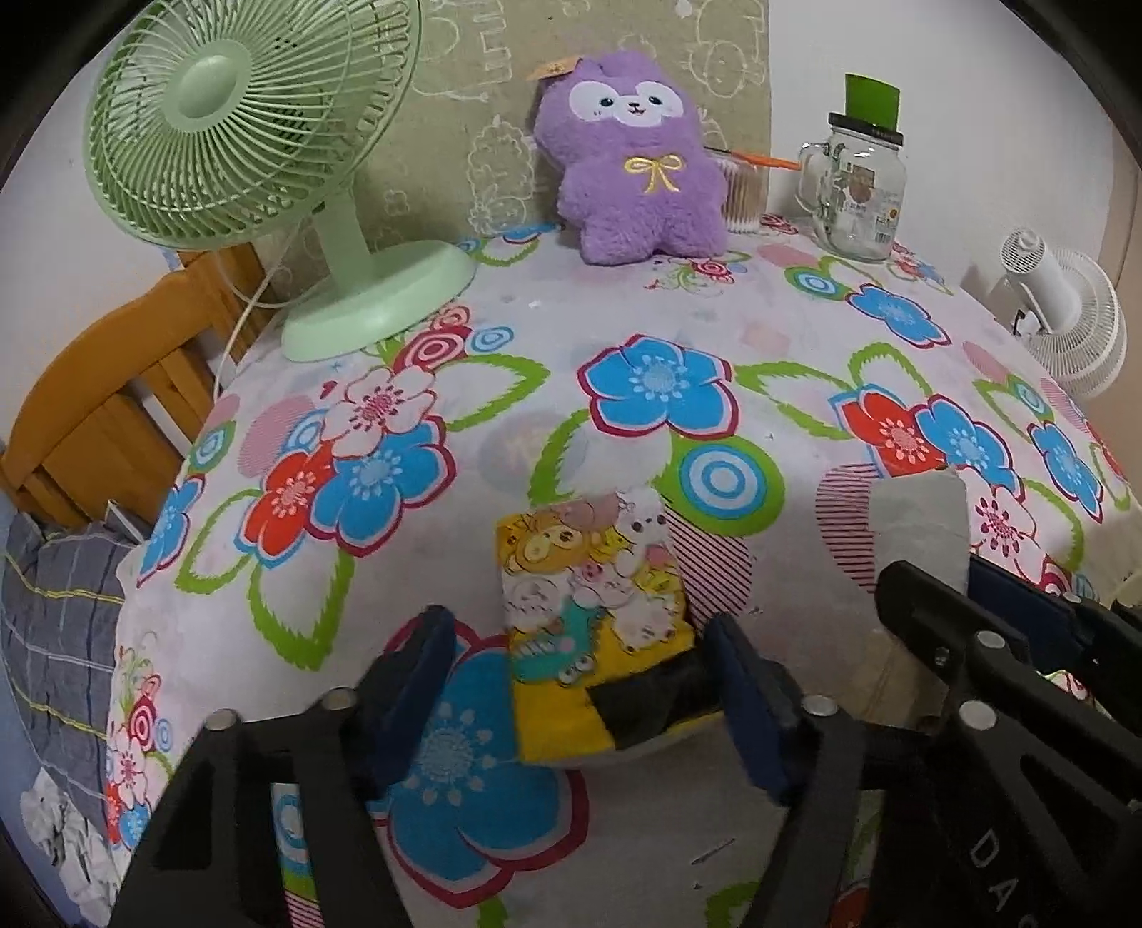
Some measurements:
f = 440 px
Query: A robot ignoring depth compares the image sizes of the cartoon-printed pack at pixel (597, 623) and the purple plush toy. Would it overestimate or underestimate the true size of the cartoon-printed pack relative to the purple plush toy?
A) overestimate
B) underestimate
Result: A
Query: If your eyes travel up the frame, which of the cartoon-printed pack or the purple plush toy is the final one they meet?
A) the purple plush toy
B) the cartoon-printed pack
Result: A
